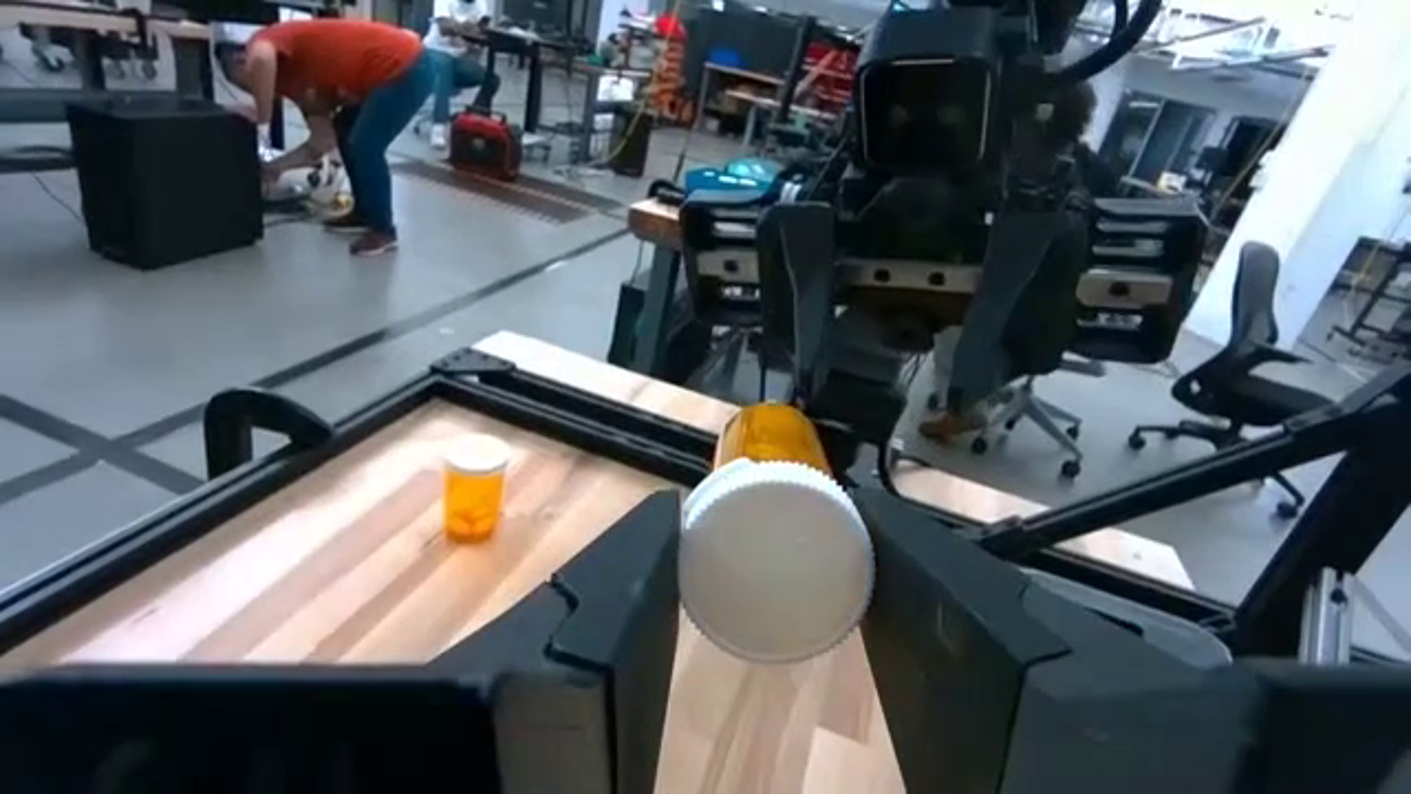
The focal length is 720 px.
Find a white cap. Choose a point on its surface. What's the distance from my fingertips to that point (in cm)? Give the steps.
Where the fingertips would meet: at (776, 527), depth ≈ 11.0 cm
White cap: at (777, 543), depth ≈ 9.4 cm
Forward = object depth - fingertip depth = 9.4 - 11.0 = -1.6 cm
Right of the fingertips ≈ -0.1 cm
Down from the fingertips ≈ -0.1 cm
Total distance = √(forward² + right² + down²) = √((-1.6)² + (-0.1)² + (-0.1)²) = 1.6 cm
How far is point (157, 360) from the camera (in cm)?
218.6
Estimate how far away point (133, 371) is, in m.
2.111
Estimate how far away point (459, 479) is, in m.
0.497
